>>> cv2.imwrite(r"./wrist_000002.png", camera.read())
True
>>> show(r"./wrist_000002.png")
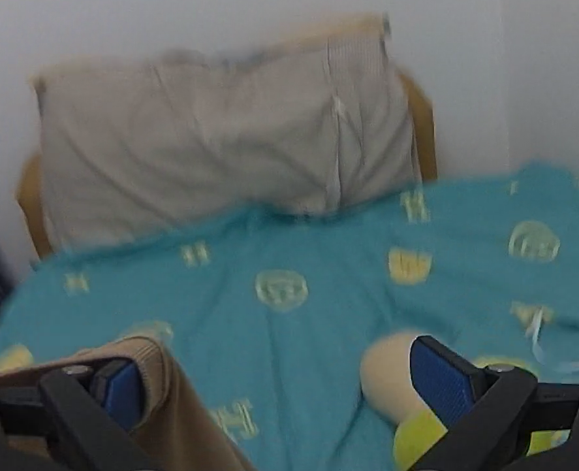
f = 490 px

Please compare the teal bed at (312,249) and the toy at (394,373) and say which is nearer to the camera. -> toy
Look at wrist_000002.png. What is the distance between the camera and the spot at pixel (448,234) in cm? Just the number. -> 69.9
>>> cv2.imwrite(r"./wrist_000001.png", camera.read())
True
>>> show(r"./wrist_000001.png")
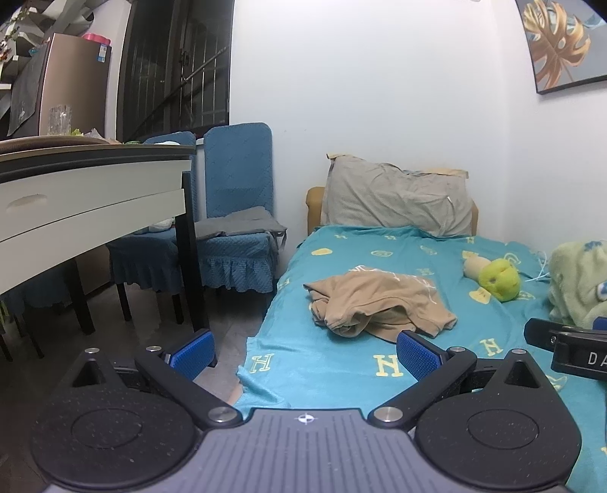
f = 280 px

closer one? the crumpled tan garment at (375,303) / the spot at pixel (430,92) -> crumpled tan garment at (375,303)
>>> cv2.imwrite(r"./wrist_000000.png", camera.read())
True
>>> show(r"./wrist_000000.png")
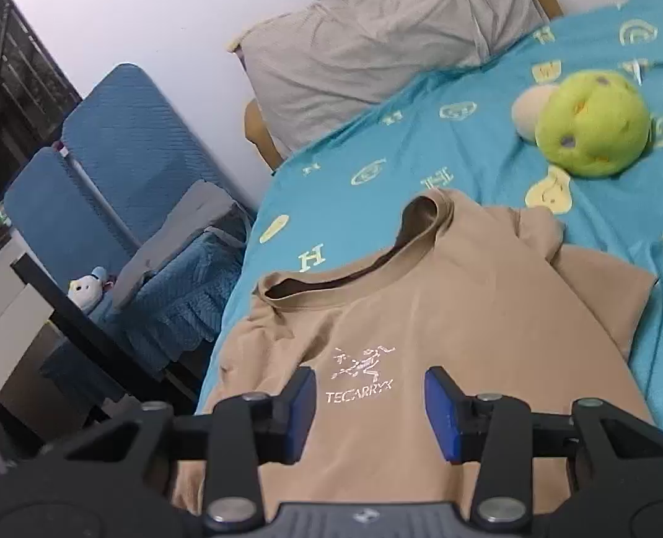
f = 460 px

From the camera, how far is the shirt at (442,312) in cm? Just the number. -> 37.0
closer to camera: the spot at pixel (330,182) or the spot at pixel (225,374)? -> spot at pixel (225,374)
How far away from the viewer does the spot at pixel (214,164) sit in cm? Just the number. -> 131.4
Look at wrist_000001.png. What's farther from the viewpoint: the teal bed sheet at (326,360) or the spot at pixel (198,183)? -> spot at pixel (198,183)
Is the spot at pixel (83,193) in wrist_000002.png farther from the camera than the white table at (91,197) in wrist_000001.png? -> Yep.
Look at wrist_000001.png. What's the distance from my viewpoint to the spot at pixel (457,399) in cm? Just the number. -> 6.2
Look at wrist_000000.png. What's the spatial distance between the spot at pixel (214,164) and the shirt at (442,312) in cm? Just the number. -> 109.4
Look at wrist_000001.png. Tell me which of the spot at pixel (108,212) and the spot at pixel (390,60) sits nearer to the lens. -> spot at pixel (108,212)
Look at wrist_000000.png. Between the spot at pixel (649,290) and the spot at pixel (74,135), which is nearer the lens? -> spot at pixel (649,290)
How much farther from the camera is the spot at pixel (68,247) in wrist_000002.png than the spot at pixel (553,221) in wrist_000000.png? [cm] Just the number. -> 44.5
